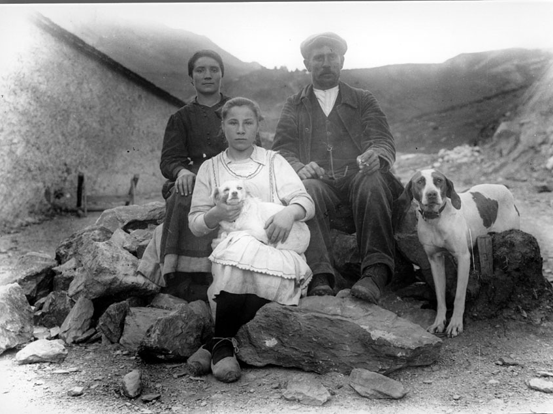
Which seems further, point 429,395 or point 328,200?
point 328,200

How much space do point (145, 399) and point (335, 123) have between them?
2.18 m

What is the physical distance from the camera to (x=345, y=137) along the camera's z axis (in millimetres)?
3553

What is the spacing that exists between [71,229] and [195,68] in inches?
62.0

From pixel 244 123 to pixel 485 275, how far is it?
6.16 feet

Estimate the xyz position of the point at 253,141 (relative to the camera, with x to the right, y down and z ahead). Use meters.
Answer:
(-0.15, -0.44, 3.34)

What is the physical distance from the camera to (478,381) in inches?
116

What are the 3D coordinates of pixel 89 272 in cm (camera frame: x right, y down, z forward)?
(-127, 44, 339)

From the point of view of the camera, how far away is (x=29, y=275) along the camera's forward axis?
12.5ft

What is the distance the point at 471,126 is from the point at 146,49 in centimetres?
245

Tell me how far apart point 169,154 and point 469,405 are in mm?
2512

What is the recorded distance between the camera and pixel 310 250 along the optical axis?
3.21 metres

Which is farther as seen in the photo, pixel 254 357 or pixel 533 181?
pixel 533 181

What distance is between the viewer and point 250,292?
118 inches

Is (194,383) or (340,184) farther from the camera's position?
(340,184)

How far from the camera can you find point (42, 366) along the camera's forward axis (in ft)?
10.5

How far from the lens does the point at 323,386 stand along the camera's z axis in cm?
288

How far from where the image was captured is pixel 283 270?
2961mm

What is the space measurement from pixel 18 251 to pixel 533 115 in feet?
12.6

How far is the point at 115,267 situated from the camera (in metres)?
3.40

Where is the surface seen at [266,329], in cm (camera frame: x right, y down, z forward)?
(-6, 72, 295)
